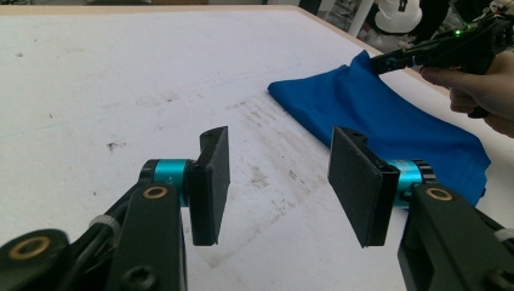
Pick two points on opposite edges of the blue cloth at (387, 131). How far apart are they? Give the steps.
Actual span ≈ 22.7 cm
Opposite edges: (315, 75), (477, 200)
Span in pixels = √((477 − 315)² + (200 − 75)²) = 205 px
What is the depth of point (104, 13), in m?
0.36
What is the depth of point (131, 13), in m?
0.38
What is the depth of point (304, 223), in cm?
19.5
